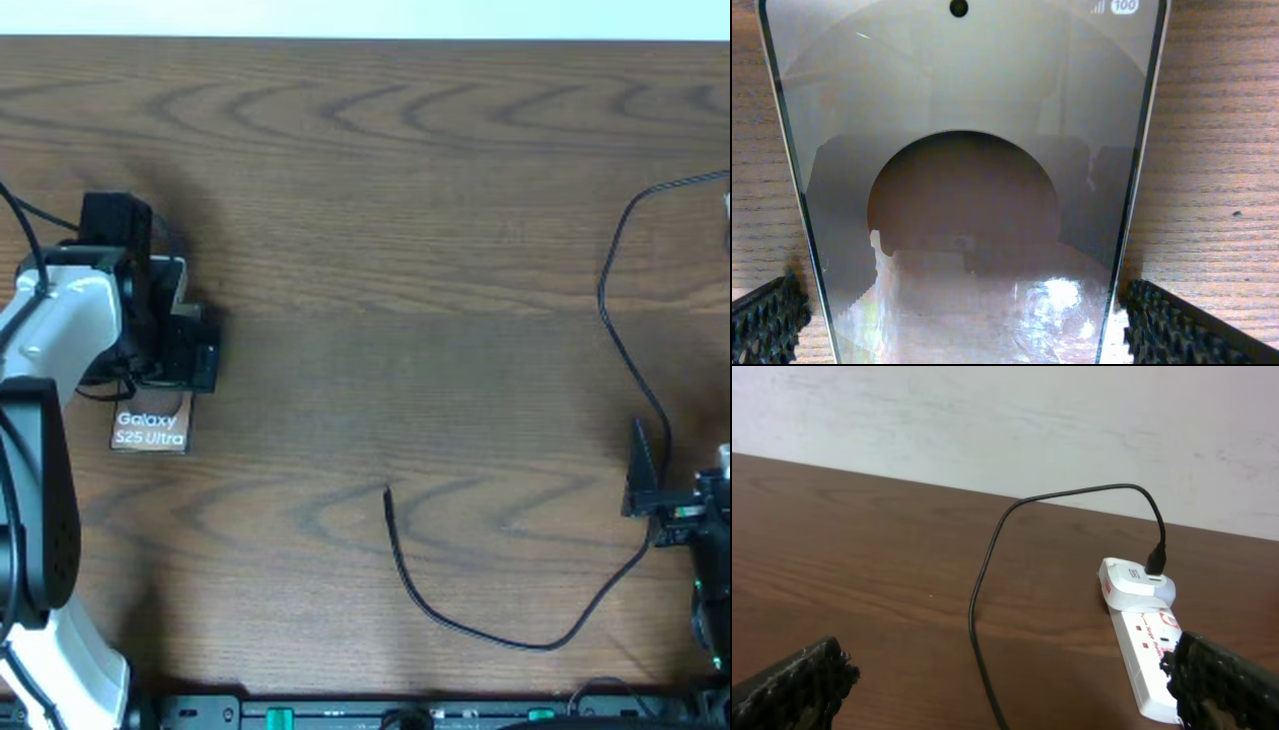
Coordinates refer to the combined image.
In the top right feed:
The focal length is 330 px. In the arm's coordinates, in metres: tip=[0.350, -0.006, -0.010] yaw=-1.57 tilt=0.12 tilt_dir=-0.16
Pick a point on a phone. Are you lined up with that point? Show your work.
Phone: at (965, 202)
Where the gripper would land: (968, 298)
Gap right in the picture ≈ -0.001 m
Gap up in the picture ≈ 0.031 m
Picture right, in the arm's axes = (cos(yaw), sin(yaw)) = (cos(-1.57), sin(-1.57)) = (0.001, -1.000)
Picture up, in the arm's axes = (-sin(yaw), cos(yaw)) = (1.000, 0.001)
Move = gap right · picture right + gap up · picture up = -0.001 · (0.001, -1.000) + 0.031 · (1.000, 0.001) = (0.031, 0.001) m
New position = tip + move = (0.350, -0.006) + (0.031, 0.001) = (0.381, -0.005) m
Length of the move = √(0.031² + 0.001²) = 0.031 m
Lined up (within 0.02 m)? 0.031 ≥ 0.02, so no
